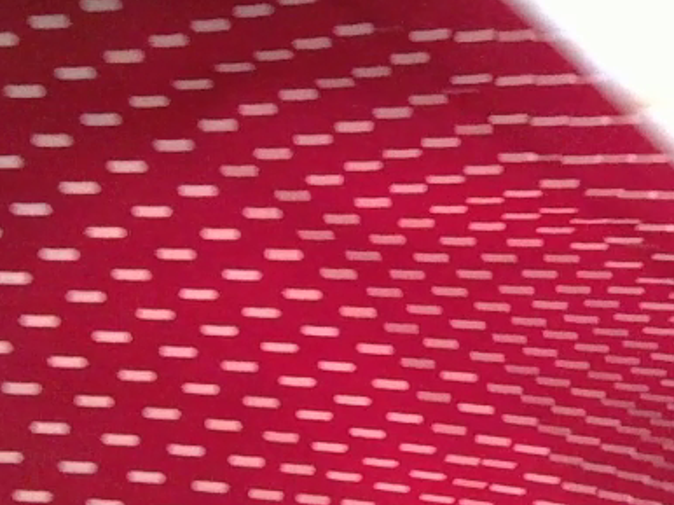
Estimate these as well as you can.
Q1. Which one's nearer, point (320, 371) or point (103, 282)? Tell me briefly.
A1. Point (103, 282), I think.

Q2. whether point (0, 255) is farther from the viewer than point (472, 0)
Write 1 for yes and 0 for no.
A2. 0

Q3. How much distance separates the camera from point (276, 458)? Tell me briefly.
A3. Depth: 7.9 inches.

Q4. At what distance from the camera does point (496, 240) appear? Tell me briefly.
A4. Point (496, 240) sits about 9.2 inches away.

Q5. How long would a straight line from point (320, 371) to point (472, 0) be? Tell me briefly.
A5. Around 5.0 inches.

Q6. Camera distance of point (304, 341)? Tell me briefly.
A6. I'd say 8.0 inches.

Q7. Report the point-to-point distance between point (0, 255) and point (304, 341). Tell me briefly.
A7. It's about 3.3 inches.

